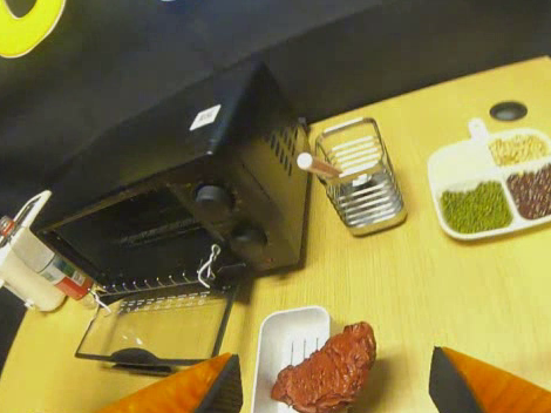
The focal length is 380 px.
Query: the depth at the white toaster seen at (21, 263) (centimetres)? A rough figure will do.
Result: 49 centimetres
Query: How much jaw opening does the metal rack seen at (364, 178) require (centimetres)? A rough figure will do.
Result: 8 centimetres
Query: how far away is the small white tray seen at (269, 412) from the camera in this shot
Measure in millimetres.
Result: 275 millimetres
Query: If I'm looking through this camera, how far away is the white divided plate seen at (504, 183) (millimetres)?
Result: 376 millimetres
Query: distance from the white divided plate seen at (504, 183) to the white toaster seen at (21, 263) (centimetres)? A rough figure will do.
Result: 76 centimetres
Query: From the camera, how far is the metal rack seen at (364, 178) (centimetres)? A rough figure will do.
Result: 43 centimetres
